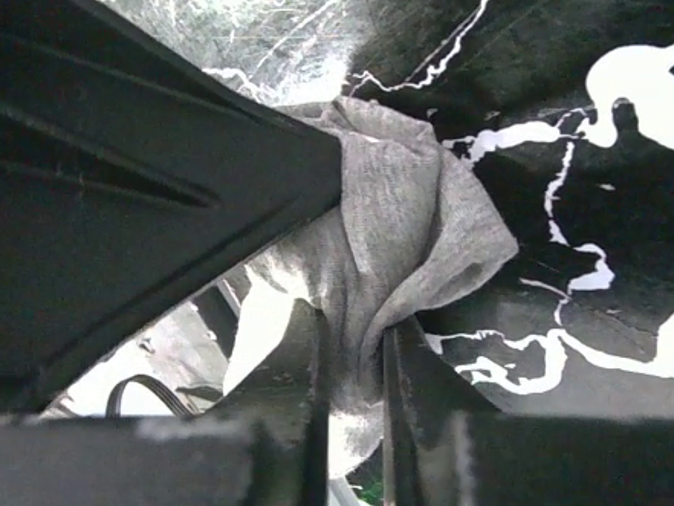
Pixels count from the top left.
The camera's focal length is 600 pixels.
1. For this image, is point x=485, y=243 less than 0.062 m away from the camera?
No
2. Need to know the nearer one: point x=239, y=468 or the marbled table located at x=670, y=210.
point x=239, y=468
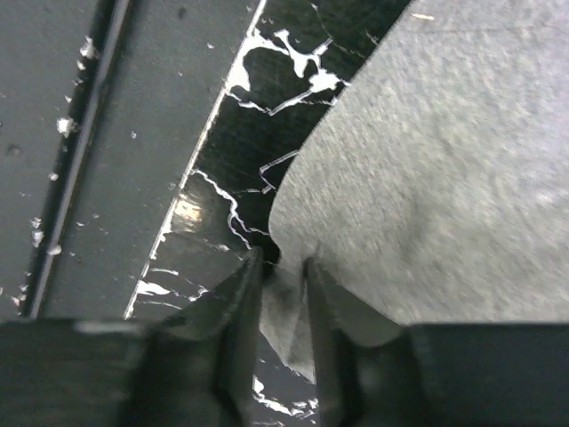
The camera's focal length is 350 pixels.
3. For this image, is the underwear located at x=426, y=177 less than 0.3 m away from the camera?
Yes
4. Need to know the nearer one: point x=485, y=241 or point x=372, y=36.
point x=372, y=36
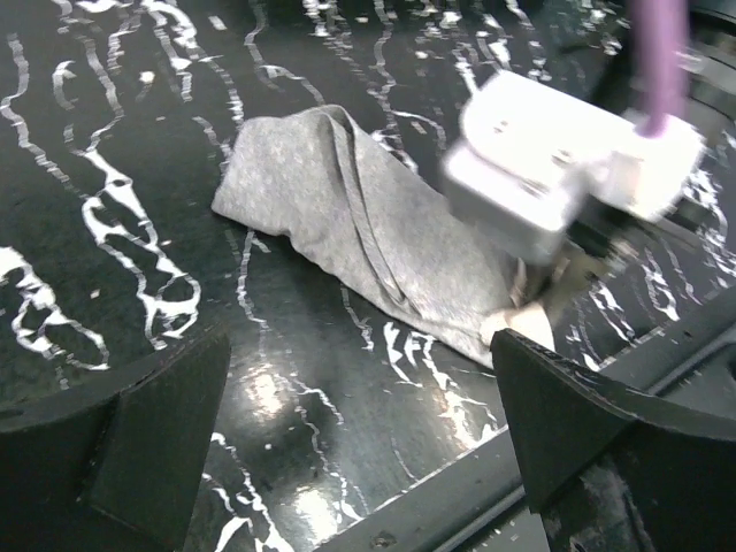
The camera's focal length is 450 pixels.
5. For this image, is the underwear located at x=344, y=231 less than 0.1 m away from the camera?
No
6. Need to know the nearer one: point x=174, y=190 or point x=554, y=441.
point x=554, y=441
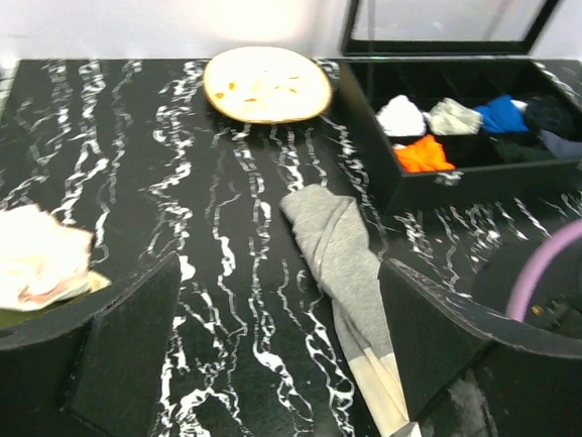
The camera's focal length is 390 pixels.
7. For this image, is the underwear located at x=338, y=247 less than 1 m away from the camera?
Yes
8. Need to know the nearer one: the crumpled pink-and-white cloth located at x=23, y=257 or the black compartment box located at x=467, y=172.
crumpled pink-and-white cloth
